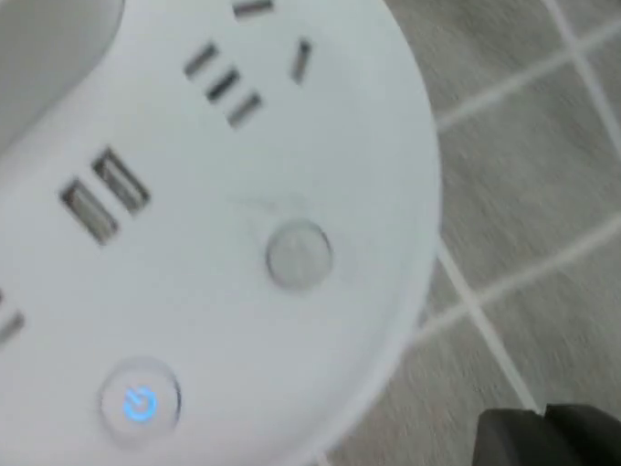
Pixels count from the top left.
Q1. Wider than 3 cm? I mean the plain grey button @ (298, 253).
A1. Nope.

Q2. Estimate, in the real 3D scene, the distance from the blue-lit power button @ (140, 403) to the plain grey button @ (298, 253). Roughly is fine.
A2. 4 cm.

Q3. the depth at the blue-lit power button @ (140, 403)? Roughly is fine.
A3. 16 cm.

